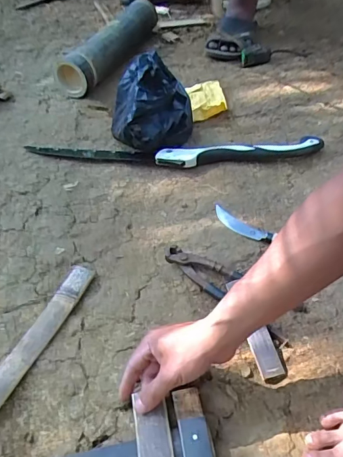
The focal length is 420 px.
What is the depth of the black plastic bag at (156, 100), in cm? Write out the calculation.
Edges: (152, 49), (151, 152)
Physical size ≈ 20.0 cm
Apparent size = √((152 − 151)² + (152 − 49)²) = 103 px
Depth = focal length × physical size / apparent size = 420 × 20.0 / 103 = 81.6 cm
